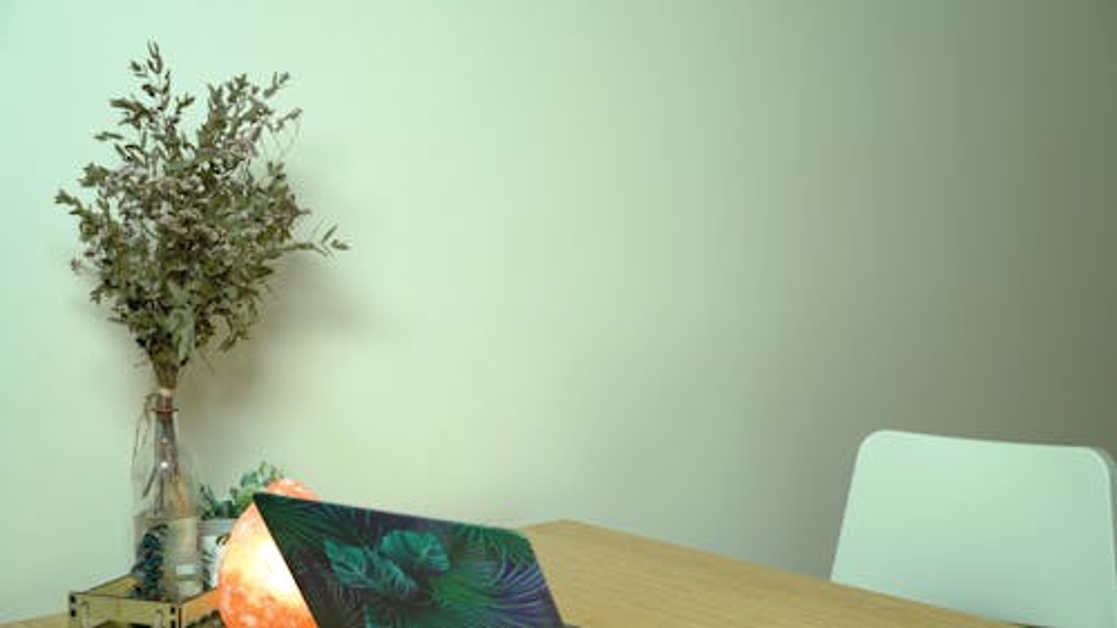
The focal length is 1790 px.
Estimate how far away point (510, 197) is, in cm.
282.6
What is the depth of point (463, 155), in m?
2.74
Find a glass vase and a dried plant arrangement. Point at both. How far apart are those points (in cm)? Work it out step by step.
Glass vase: pixel (164, 506), depth ≈ 212.0 cm
Dried plant arrangement: pixel (191, 213), depth ≈ 212.0 cm
Difference across the image ≈ 34.7 cm
Depth difference = 212.0 − 212.0 = 0.0 cm
Total distance = √(difference across the image² + depth difference²) = √(34.7² + 0.0²) = 34.7 cm
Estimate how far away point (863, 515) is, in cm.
260.7
